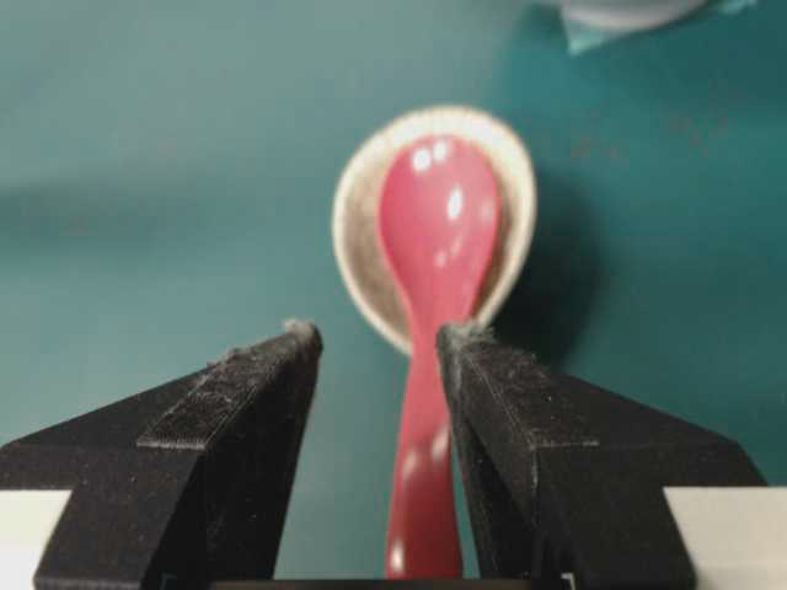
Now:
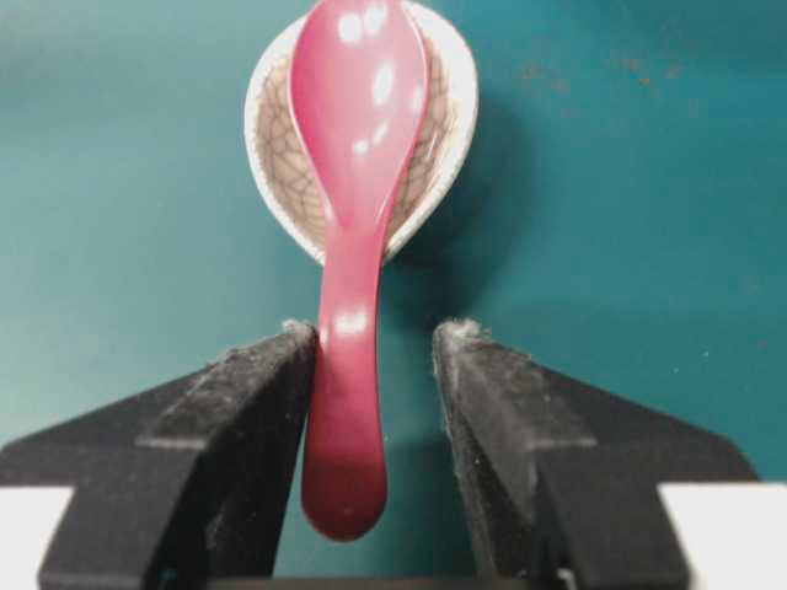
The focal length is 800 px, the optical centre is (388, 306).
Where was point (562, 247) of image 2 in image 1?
[631, 311]
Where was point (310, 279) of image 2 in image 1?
[408, 365]
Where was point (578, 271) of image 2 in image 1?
[648, 332]
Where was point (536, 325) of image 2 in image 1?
[614, 387]
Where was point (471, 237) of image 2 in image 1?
[547, 311]
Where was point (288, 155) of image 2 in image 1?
[375, 260]
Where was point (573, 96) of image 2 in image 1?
[628, 165]
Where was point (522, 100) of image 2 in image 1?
[580, 175]
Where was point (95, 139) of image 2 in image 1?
[213, 259]
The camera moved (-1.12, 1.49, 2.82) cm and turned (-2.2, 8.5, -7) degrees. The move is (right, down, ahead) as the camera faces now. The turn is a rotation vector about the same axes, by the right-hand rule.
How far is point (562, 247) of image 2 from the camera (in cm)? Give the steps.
Match in image 1: (631, 311)
Lens distortion: small
Corrected for the turn = (631, 311) rotated by (2.2, -8.5, 7) degrees = (506, 302)
Shift in x = 506 - 562 = -56 px
Pixels from centre = 506 - 388 = 118 px
Depth = (focal length · move right - pixels from centre · move ahead) / shift = (800 · (-1.12) - 118 · 2.82) / (-56) = (-896 - 332.76) / (-56) = -1228.76 / (-56) = 21.9 cm
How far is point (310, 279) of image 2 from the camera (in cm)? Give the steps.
Match in image 1: (408, 365)
Lens distortion: small
Corrected for the turn = (408, 365) rotated by (2.2, -8.5, 7) degrees = (284, 329)
Shift in y = 329 - 279 = 50 px
Pixels from centre = 329 - 306 = 23 px
Depth = (focal length · move down - pixels from centre · move ahead) / shift = (800 · 1.49 - 23 · 2.82) / 50 = (1192 - 64.86) / 50 = 1127.14 / 50 = 22.5 cm
